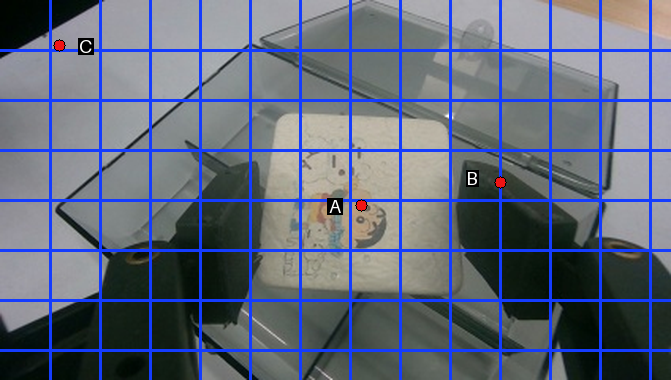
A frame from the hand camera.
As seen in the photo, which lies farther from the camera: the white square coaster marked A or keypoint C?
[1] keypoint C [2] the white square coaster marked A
1
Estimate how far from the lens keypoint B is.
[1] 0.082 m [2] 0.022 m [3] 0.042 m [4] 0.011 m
1
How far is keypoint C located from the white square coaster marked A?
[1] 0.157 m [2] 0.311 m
2
